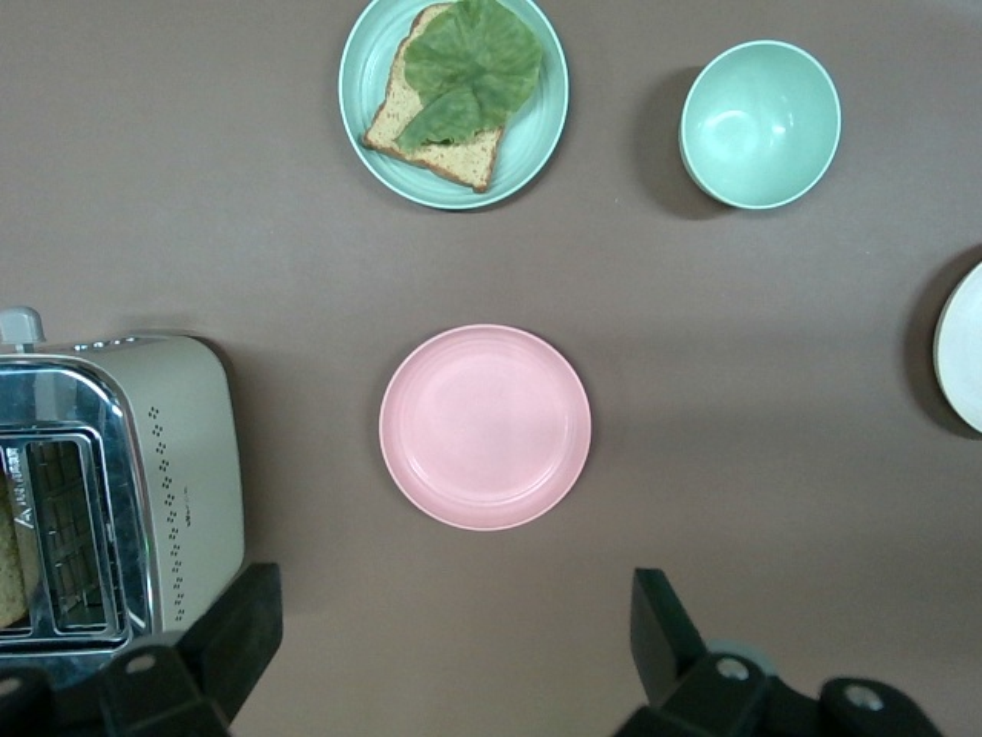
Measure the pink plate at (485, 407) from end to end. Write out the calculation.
True span ≈ 19.8 cm
Endpoints: (379, 426), (589, 426)
Span in pixels = 589 - 379 = 210 px
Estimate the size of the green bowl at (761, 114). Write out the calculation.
True span ≈ 13.4 cm
Endpoints: (760, 40), (760, 208)
Span in pixels = 208 - 40 = 168 px
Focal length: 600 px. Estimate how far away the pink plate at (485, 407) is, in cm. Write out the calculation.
Distance = focal length × true span / span in pixels = 600 × 19.8 / 210 = 56.6 cm
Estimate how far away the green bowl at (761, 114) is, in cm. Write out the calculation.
Distance = focal length × true span / span in pixels = 600 × 13.4 / 168 = 47.9 cm
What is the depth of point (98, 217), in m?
0.538
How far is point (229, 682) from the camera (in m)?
0.123
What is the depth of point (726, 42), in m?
0.529
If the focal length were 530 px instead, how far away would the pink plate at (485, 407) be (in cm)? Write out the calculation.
Distance = focal length × true span / span in pixels = 530 × 19.8 / 210 = 50.0 cm
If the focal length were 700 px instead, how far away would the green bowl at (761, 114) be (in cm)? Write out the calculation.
Distance = focal length × true span / span in pixels = 700 × 13.4 / 168 = 55.8 cm
